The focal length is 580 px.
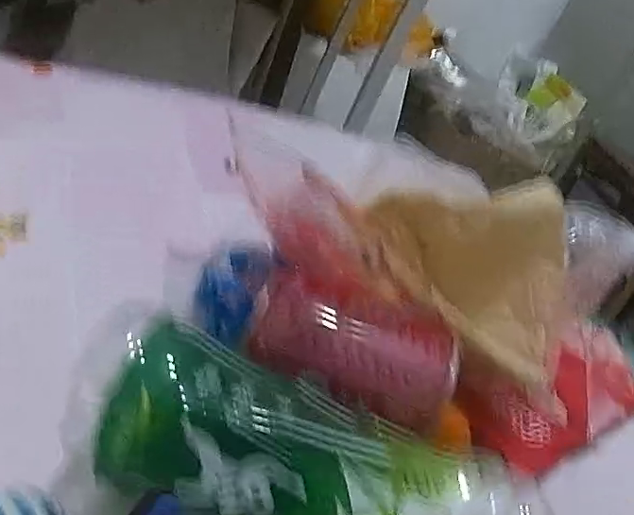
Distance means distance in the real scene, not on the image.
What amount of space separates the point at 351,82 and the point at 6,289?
161.4cm

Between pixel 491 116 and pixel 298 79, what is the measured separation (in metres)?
0.58

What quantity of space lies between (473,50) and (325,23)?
0.77 metres

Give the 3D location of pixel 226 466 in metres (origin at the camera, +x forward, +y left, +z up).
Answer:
(0.176, 0.030, -0.065)

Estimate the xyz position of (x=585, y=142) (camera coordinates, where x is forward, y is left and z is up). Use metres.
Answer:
(1.581, -0.778, 0.363)

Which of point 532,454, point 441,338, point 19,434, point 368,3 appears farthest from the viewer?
point 368,3

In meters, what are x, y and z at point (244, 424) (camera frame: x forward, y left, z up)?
(0.181, 0.024, -0.053)

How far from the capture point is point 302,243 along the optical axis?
275 millimetres

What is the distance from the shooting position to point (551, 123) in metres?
1.82

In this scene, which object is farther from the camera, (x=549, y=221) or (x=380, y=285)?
(x=549, y=221)

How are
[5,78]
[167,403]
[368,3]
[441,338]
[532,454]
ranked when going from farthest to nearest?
1. [368,3]
2. [5,78]
3. [532,454]
4. [441,338]
5. [167,403]

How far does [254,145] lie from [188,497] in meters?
0.38

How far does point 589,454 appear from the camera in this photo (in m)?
0.31

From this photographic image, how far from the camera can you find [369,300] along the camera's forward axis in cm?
25.9

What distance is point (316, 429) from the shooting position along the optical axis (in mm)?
188

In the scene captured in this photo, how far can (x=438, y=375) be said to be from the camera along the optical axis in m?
0.24

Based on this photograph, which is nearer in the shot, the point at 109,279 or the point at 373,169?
the point at 109,279

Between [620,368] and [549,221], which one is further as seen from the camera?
[620,368]

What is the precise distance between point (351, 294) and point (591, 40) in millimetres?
2053

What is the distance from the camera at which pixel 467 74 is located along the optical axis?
184.7cm

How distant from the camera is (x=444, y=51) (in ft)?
6.49

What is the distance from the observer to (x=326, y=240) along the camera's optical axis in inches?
10.43

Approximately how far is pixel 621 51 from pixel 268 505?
2.02 meters
